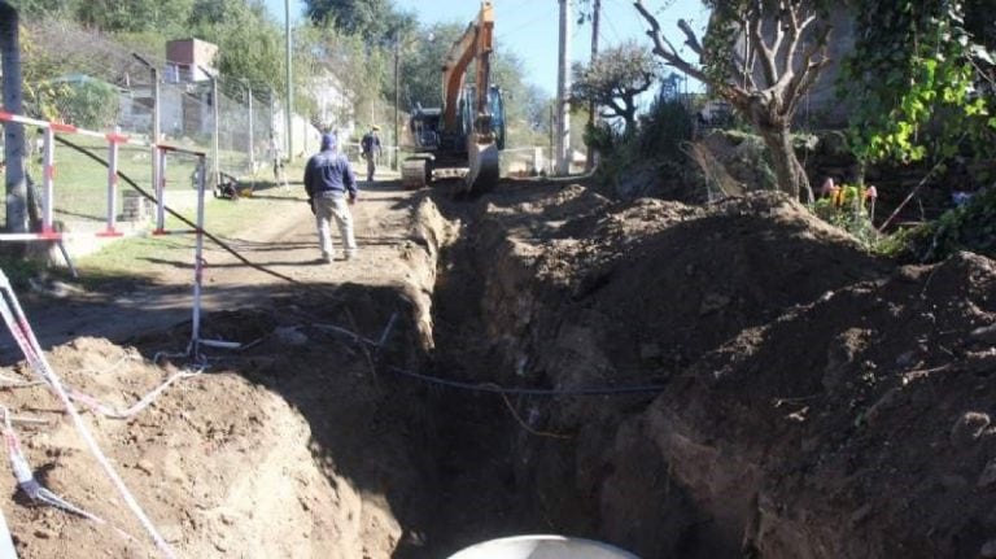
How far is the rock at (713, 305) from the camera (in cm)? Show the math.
Edge pixels: (699, 310), (731, 299)
Real span ≈ 25.0 cm
Span in the image = √((731 - 699)² + (310 - 299)²) = 34 px
Focal length ≈ 920 px
Distance = focal length × real span / span in the image = 920 × 25.0 / 34 = 676.5 cm
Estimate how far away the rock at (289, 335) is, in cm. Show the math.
Edge pixels: (275, 335), (306, 335)
Real span ≈ 25.5 cm
Span in the image = 306 - 275 = 31 px
Distance = focal length × real span / span in the image = 920 × 25.5 / 31 = 756.8 cm
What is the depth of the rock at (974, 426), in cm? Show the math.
Edge pixels: (952, 427), (993, 427)
Real span ≈ 16.0 cm
Span in the image = 993 - 952 = 41 px
Distance = focal length × real span / span in the image = 920 × 16.0 / 41 = 359.0 cm
